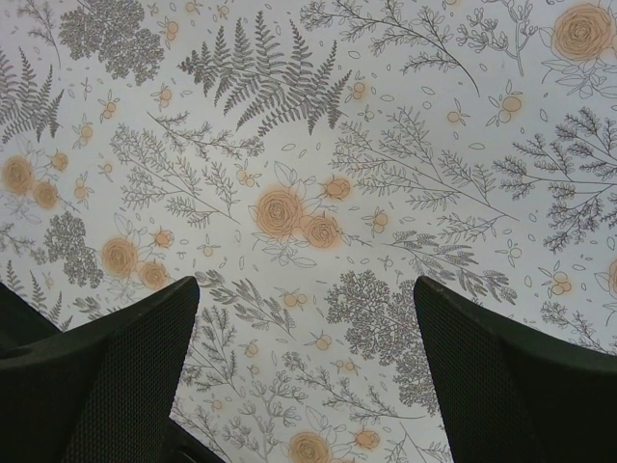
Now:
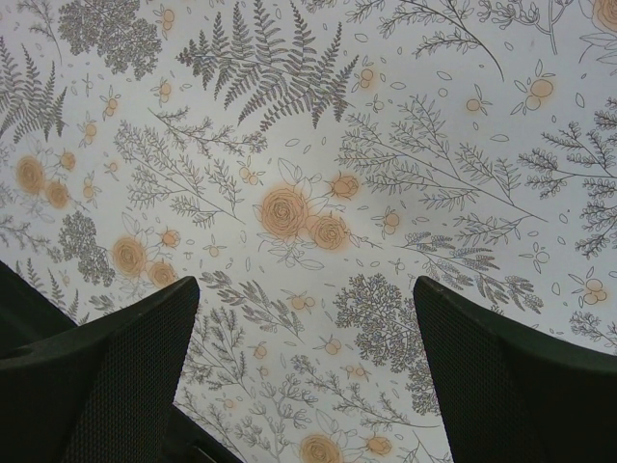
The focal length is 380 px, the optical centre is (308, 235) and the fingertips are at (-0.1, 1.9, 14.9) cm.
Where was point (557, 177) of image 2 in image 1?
[526, 181]
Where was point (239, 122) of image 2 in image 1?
[238, 127]
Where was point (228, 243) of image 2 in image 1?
[222, 243]
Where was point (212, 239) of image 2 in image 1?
[206, 238]
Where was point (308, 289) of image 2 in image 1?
[301, 286]
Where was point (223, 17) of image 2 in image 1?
[225, 31]
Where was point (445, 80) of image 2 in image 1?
[429, 94]
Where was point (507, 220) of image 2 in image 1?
[484, 219]
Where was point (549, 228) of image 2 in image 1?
[520, 226]
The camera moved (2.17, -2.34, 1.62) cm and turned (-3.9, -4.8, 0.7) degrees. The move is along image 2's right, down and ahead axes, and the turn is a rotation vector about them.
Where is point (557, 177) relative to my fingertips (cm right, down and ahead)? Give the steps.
Match in image 1: (526, 181)
Lens distortion: small
With the camera's turn undone = (526, 181) rotated by (3.9, 4.8, -0.7) degrees = (573, 148)
Parallax in y = 148 - 177 = -29 px
Pixels from centre = 148 - 235 = -87 px
Depth = (focal length * move down - pixels from centre * move ahead) / parallax = (380 * (-2.34) - (-87) * 1.62) / (-29) = (-889.2 - (-140.94)) / (-29) = -748.26 / (-29) = 25.8 cm
Right of the camera ~ 17.1 cm
Down from the camera ~ -4.0 cm
From the fingertips = (right, down, depth) - fingertips = (17.1, -4.0, 25.8) - (-0.1, 1.9, 14.9) = (17.2, -5.9, 10.9) cm
Between the fingers? no
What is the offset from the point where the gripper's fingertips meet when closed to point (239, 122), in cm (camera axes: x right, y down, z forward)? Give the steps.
Match in image 1: (238, 127)
Lens distortion: small
With the camera's turn undone = (238, 127) rotated by (3.9, 4.8, -0.7) degrees = (268, 101)
Parallax in x = 268 - 239 = 29 px
Pixels from centre = 268 - 308 = -40 px
Depth = (focal length * move right - pixels from centre * move ahead) / parallax = (380 * 2.17 - (-40) * 1.62) / 29 = (824.6 - (-64.8)) / 29 = 889.4 / 29 = 30.7 cm
Right of the camera = (x - centre x) * depth / focal length = (239 - 308) * 30.7 / 380 = -5.6 cm
Down from the camera = (y - centre y) * depth / focal length = (122 - 235) * 30.7 / 380 = -9.1 cm
From the fingertips = (right, down, depth) - fingertips = (-5.6, -9.1, 30.7) - (-0.1, 1.9, 14.9) = (-5.5, -11.0, 15.8) cm
Between the fingers? no
